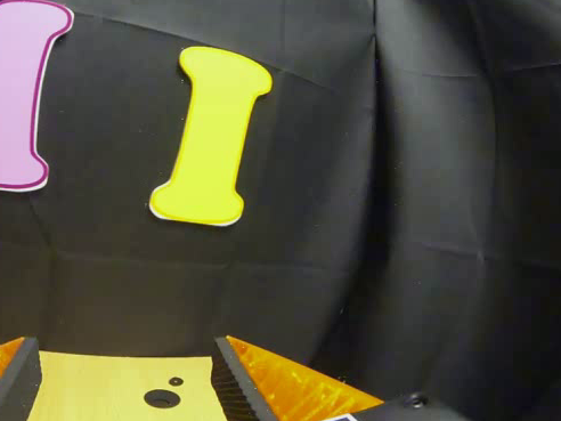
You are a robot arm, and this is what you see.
How far is the surface at (183, 354) from where the picture was taken, in millimetres? Answer in JSON. -> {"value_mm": 640}
Based on this photo, what's the distance between the surface at (298, 297) and the surface at (413, 273), in millimetres? Answer in JSON. -> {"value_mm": 258}
From the surface at (314, 33), how far is the surface at (333, 396), in millimetres? Answer in JSON. -> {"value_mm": 706}
Depth estimate for the surface at (111, 191), please. Use millimetres. Answer in JSON. -> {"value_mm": 483}
Which is the far one, the surface at (314, 33) or the surface at (333, 396)? Answer in JSON. -> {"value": "surface at (314, 33)"}
